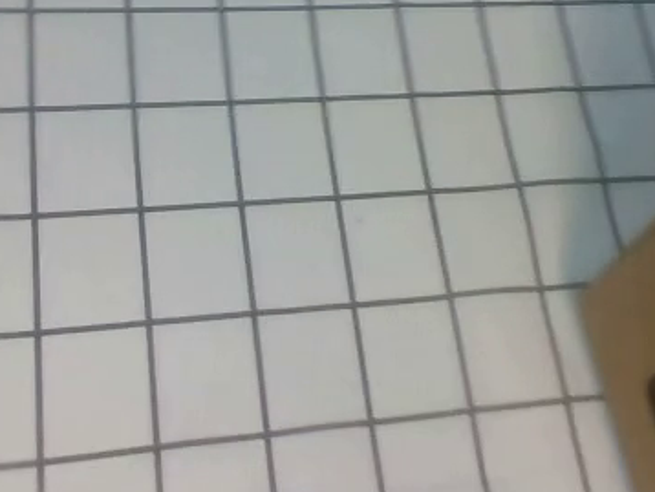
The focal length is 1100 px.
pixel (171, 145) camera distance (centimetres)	46.7
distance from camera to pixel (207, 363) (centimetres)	43.0
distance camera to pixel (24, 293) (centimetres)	43.1
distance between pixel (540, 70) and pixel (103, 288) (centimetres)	22.6
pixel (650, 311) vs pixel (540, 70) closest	pixel (650, 311)
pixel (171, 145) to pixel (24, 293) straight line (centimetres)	8.7
